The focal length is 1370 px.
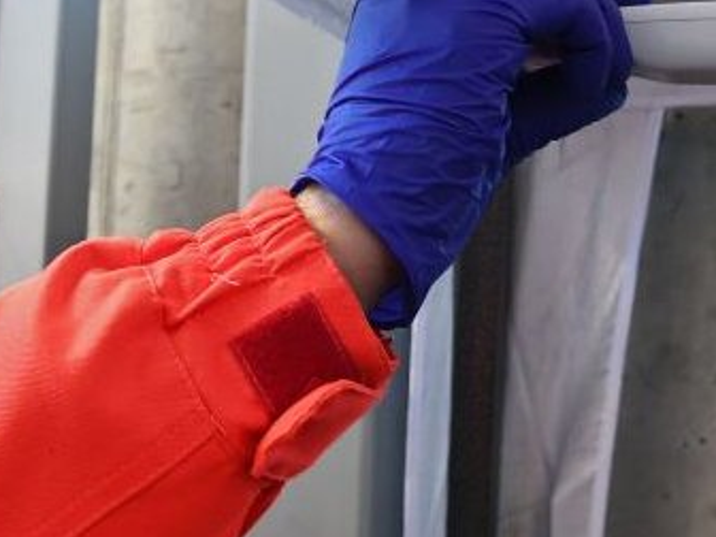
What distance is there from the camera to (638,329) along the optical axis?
7.31 ft

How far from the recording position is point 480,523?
74.9 inches

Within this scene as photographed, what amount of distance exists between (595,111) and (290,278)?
434 millimetres

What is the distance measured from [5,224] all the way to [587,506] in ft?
3.55

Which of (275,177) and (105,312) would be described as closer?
(105,312)

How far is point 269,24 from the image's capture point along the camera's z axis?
222 centimetres

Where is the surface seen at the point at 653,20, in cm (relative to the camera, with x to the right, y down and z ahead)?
(25, -21, 113)

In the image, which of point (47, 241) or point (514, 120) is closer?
point (514, 120)

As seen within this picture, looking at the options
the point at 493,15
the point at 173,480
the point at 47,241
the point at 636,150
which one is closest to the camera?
the point at 173,480

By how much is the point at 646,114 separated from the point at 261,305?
1.20 metres

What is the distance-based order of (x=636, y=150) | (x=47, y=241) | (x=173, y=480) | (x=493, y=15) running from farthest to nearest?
1. (x=47, y=241)
2. (x=636, y=150)
3. (x=493, y=15)
4. (x=173, y=480)

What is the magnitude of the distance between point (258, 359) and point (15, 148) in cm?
165

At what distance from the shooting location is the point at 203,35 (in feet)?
7.98

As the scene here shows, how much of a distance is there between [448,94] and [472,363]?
959 mm

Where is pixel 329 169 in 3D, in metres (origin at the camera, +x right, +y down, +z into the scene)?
(-0.02, -0.07, 0.92)

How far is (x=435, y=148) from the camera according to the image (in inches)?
37.5

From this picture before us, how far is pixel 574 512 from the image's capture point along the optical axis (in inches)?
76.5

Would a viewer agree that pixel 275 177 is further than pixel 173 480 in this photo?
Yes

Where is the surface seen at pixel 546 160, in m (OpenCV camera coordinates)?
(0.27, -0.15, 1.96)

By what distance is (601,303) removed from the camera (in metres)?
1.92

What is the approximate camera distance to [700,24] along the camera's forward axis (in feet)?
3.67

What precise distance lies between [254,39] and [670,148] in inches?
27.5

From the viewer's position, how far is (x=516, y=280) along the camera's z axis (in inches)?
77.9
